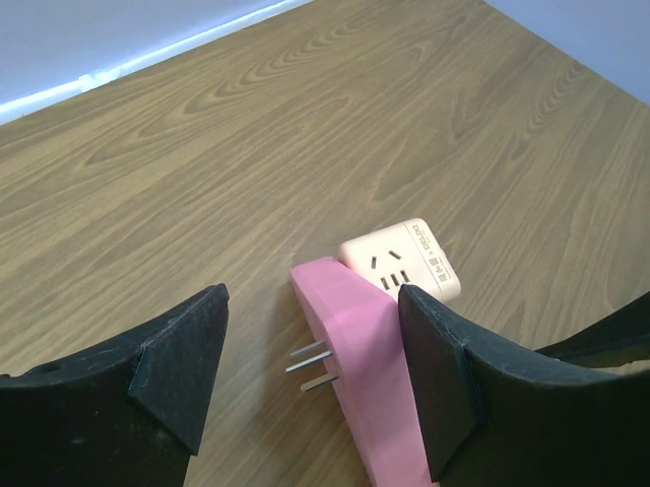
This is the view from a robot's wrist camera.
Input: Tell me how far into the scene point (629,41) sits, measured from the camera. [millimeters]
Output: 534mm
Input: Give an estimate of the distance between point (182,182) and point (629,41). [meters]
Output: 0.614m
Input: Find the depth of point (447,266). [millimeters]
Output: 236mm
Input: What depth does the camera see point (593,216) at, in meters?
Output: 0.388m
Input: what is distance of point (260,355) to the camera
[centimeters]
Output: 24.7cm
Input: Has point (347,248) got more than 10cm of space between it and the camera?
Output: Yep
